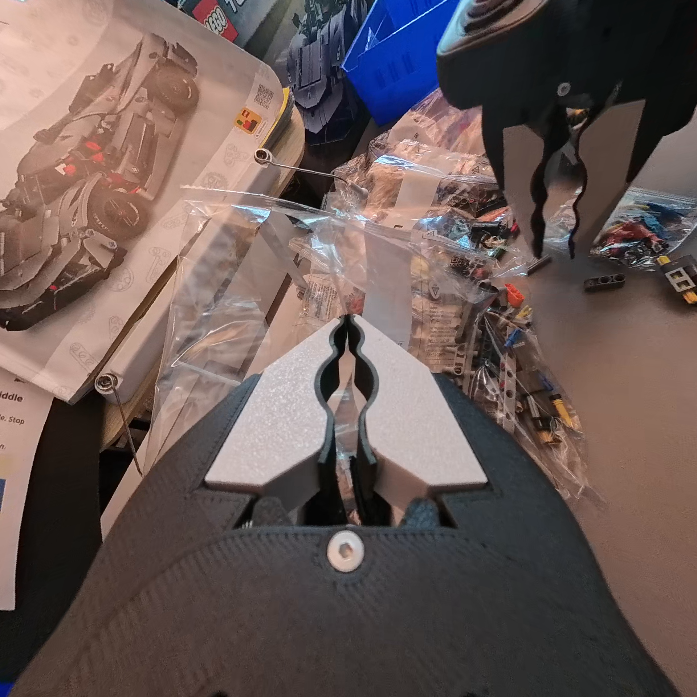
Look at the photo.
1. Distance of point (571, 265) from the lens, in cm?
Close to 24.0 cm.
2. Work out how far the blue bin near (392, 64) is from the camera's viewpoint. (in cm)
About 41.8 cm from the camera.
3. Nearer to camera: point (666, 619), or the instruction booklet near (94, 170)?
Point (666, 619), I think.
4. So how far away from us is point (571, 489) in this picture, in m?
The camera is 0.182 m from point (571, 489).
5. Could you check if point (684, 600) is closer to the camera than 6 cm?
Nope
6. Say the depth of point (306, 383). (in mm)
Roughly 91 mm.
